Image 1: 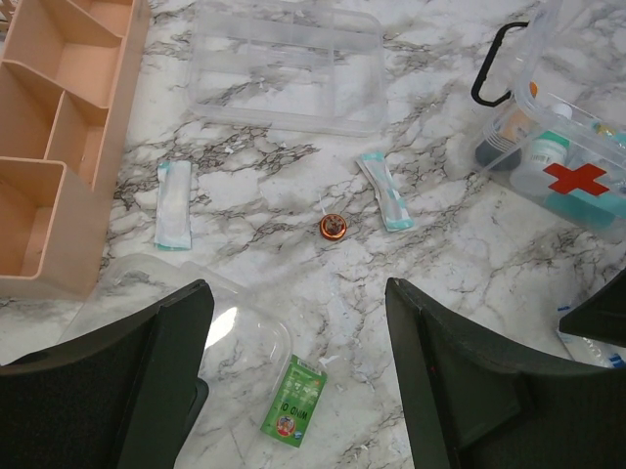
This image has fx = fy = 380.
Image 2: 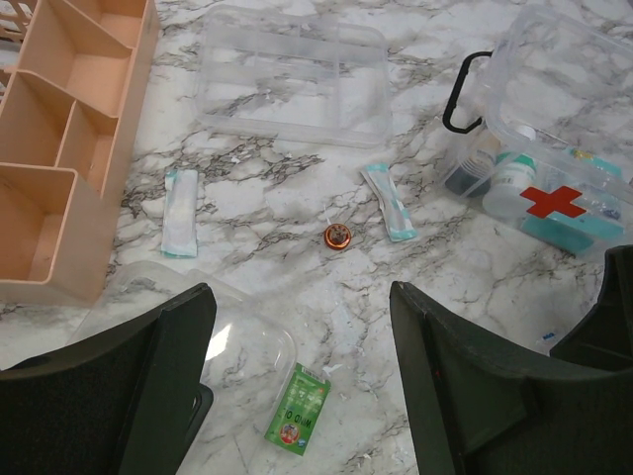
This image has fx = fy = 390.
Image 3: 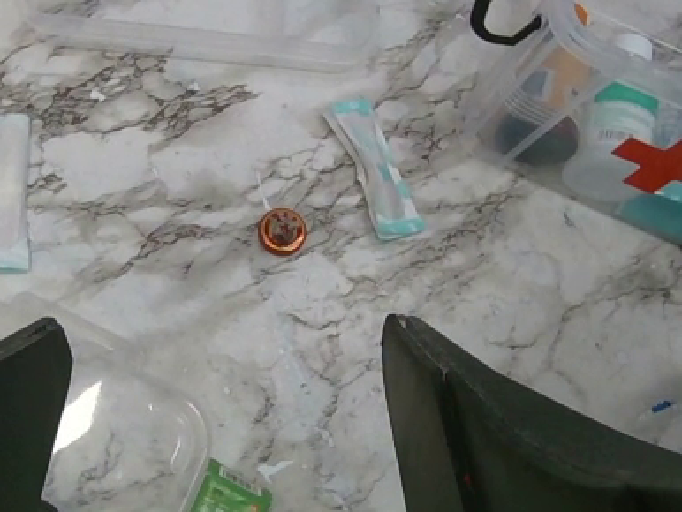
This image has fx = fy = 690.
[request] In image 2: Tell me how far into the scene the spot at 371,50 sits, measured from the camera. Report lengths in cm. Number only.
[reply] 46.9
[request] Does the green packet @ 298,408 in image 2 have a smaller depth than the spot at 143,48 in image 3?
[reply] Yes
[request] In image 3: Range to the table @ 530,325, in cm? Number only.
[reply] 40.4
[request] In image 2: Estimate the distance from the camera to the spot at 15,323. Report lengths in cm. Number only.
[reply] 31.3
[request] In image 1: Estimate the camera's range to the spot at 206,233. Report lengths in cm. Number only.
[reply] 35.4
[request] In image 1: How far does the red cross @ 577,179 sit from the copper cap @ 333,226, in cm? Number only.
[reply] 24.6
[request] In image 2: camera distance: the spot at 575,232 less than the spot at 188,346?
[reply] No
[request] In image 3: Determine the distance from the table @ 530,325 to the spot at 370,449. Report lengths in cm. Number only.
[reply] 11.8
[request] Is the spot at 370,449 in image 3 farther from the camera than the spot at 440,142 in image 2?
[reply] No
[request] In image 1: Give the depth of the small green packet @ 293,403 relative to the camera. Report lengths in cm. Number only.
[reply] 30.1
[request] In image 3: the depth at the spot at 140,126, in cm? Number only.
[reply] 37.6
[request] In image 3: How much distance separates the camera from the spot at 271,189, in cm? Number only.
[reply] 38.6
